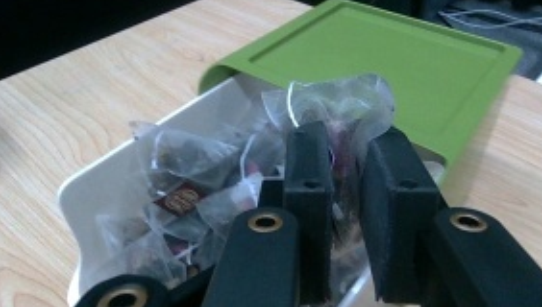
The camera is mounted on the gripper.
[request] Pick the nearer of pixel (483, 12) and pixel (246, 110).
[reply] pixel (246, 110)
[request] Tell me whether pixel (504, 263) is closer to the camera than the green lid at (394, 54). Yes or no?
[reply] yes
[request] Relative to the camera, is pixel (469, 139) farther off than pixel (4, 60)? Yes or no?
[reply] no
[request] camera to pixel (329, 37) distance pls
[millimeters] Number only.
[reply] 268
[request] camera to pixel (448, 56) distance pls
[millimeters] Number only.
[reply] 243
